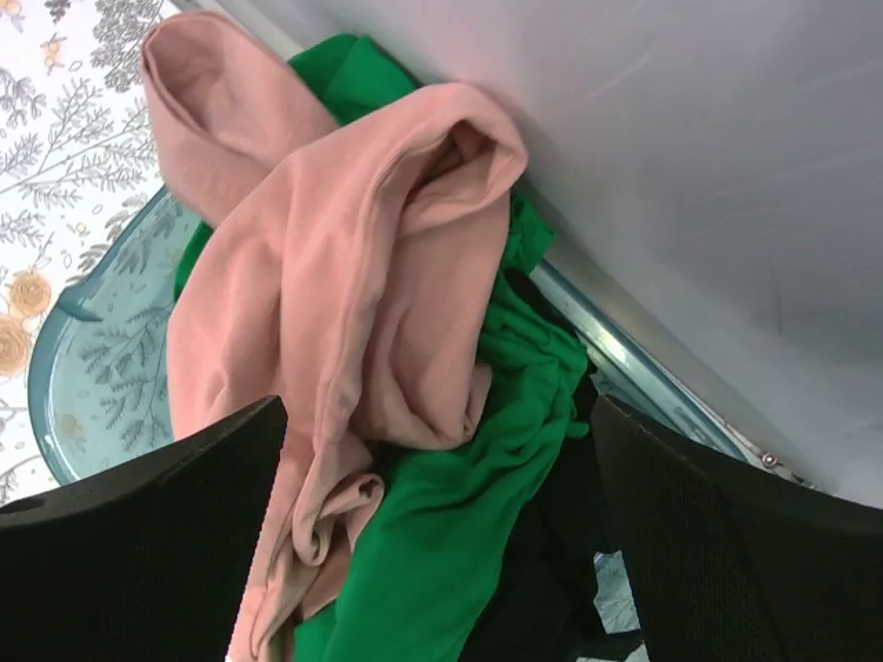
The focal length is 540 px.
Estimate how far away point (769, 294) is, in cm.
15.7
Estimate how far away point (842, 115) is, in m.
0.093
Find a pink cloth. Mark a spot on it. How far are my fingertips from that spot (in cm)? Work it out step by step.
Where the fingertips would meet: pixel (436, 407), depth ~ 14.9 cm
Pink cloth: pixel (338, 290), depth ~ 18.9 cm
Forward = object depth - fingertip depth = 18.9 - 14.9 = 4.0 cm
Right of the fingertips ~ -3.5 cm
Down from the fingertips ~ -3.5 cm
Total distance = sqrt(forward**2 + right**2 + down**2) = sqrt(4.0**2 + (-3.5)**2 + (-3.5)**2) = 6.4 cm
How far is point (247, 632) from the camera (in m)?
0.227
